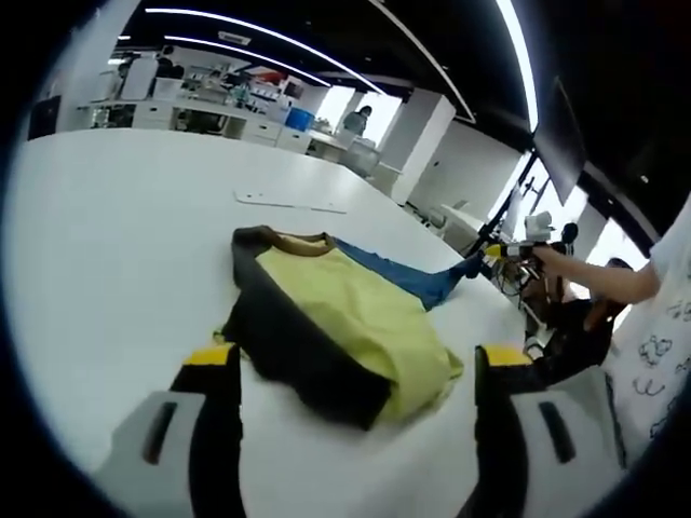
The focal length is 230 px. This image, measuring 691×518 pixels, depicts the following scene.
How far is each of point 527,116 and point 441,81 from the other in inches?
67.46

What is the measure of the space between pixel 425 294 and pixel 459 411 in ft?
0.80

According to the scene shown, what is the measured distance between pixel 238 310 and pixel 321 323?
83 millimetres

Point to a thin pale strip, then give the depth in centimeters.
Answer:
(289, 202), 49.9 centimeters

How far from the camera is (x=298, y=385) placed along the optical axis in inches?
6.80

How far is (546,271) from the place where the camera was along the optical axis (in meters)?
0.41

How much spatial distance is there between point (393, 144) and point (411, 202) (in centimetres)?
156.1

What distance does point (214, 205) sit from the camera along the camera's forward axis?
1.138 ft

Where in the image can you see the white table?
(97, 248)

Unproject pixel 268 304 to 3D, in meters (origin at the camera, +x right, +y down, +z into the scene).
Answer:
(-0.082, 0.048, 0.199)

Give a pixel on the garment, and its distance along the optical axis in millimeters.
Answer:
(335, 324), 212 millimeters

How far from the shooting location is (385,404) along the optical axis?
0.16 m

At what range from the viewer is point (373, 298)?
335 mm

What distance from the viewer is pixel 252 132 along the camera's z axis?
1867mm

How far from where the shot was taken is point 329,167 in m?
1.04

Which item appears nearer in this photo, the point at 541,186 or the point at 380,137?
the point at 541,186

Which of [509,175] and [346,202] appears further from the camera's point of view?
[509,175]

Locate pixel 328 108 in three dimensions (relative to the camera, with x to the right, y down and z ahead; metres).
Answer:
(-0.843, -4.540, 6.068)

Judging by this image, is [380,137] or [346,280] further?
[380,137]

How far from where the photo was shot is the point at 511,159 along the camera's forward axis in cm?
380.5
